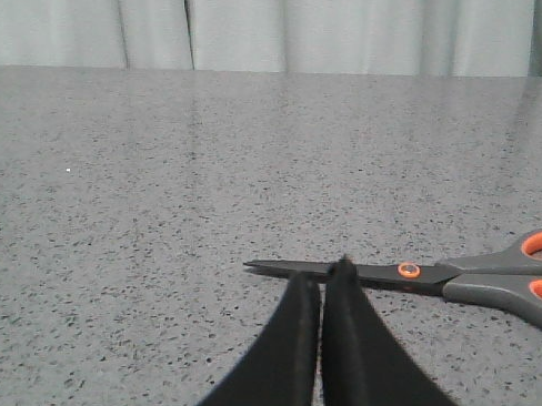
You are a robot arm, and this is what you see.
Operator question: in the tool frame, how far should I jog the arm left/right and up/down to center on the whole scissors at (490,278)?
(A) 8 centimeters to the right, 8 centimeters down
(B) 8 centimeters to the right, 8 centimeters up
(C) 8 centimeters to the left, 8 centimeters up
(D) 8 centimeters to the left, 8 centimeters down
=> A
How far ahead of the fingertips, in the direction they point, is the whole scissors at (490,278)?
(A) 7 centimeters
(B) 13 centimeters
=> B
